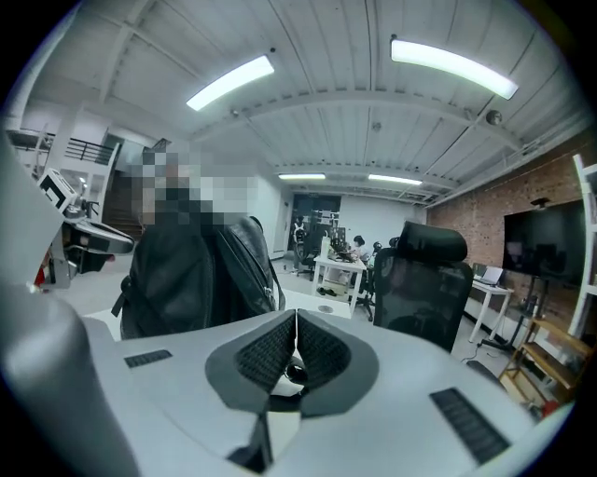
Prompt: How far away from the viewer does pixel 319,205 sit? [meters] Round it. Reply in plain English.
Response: Looks like 4.7 meters.

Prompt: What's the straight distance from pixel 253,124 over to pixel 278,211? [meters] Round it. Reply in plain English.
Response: Somewhere around 2.7 meters.

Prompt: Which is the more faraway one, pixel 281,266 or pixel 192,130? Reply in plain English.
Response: pixel 281,266

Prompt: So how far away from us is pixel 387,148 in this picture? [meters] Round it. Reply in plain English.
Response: That's 2.1 meters.

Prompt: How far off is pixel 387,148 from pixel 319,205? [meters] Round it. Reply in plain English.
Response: About 2.8 meters, straight-line.

